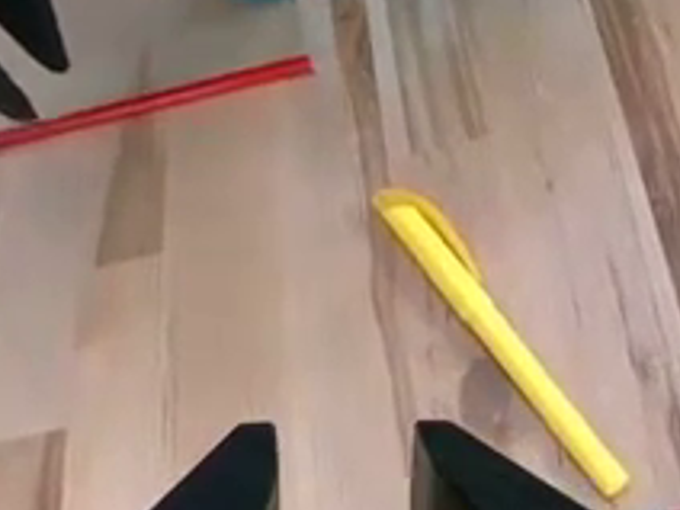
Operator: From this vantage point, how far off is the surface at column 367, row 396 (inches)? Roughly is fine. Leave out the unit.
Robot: 14
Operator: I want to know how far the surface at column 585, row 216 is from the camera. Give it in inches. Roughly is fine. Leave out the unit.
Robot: 15
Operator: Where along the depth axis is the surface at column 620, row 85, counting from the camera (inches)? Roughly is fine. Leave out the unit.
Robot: 16
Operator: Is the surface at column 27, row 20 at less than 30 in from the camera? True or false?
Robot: true
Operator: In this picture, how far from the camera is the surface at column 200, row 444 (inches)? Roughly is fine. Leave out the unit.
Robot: 14
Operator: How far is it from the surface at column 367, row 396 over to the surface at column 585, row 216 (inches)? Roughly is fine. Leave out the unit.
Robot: 4
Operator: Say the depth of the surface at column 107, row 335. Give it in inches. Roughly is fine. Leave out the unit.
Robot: 16
